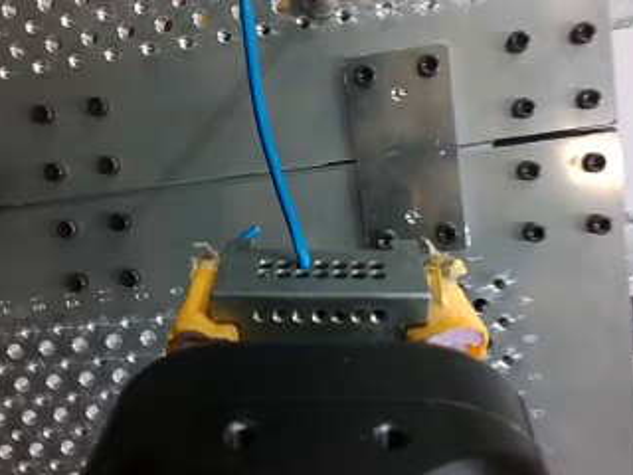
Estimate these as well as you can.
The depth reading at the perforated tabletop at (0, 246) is 13.8in.
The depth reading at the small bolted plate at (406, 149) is 12.4in.
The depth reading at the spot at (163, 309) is 13.3in.
